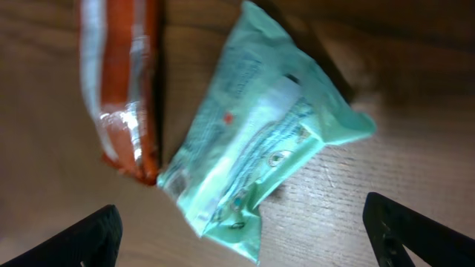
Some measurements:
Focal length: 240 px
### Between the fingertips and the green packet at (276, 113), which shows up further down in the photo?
The fingertips

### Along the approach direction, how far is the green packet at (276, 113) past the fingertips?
About 2.1 centimeters

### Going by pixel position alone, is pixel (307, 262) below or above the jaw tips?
Below

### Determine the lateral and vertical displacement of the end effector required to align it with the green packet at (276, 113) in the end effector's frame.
Right 1.7 centimeters, up 3.7 centimeters

